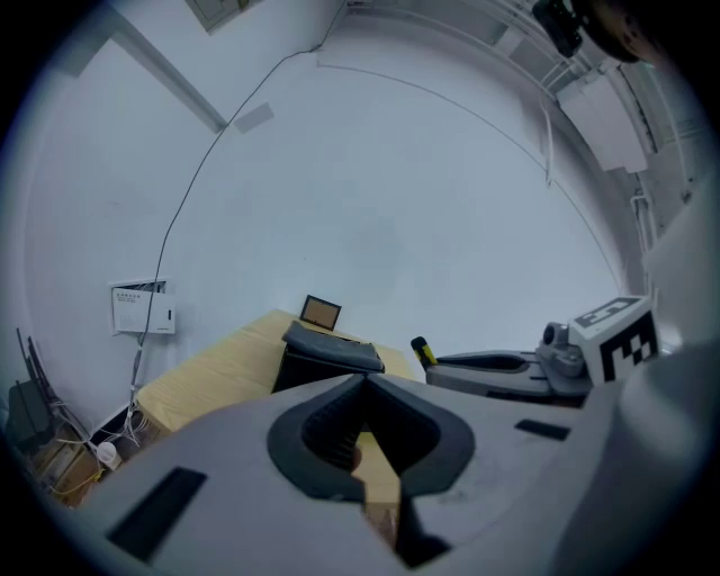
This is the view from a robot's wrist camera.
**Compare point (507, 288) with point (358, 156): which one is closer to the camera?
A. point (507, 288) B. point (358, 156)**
B.

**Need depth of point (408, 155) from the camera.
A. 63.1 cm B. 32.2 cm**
A.

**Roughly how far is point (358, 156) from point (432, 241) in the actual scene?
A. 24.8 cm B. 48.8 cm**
B.

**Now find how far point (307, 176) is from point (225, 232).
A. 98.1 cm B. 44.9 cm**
B.

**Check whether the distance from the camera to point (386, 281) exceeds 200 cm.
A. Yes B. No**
B.

